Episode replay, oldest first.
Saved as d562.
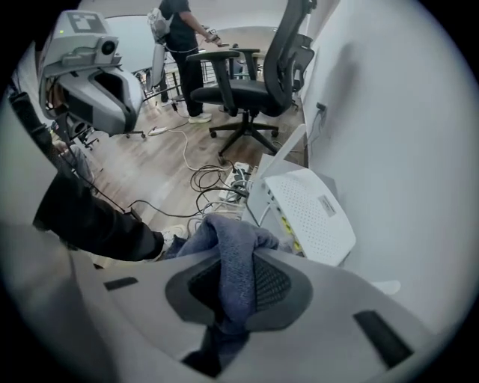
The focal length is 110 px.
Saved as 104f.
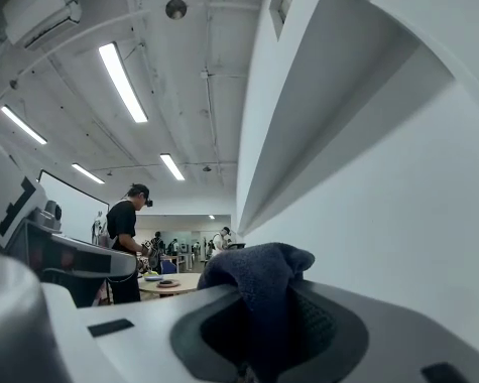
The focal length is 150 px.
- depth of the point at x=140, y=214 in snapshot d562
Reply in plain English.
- Approximately 58.3 cm.
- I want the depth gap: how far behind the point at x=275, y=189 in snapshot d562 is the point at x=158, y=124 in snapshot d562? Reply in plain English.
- About 104.0 cm further away.
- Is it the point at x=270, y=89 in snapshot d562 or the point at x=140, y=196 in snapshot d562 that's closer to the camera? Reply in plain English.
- I'd say the point at x=270, y=89 in snapshot d562.
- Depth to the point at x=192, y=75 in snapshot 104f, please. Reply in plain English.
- That's 183.6 cm.
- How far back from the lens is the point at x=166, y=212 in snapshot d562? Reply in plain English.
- 60.7 cm or so.
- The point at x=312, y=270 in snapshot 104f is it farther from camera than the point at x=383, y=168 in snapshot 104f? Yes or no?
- yes
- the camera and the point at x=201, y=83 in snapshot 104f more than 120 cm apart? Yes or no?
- yes
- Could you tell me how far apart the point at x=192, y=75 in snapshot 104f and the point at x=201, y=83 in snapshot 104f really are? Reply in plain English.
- approx 16.9 cm
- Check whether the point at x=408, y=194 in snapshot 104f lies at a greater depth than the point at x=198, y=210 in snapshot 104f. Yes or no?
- no
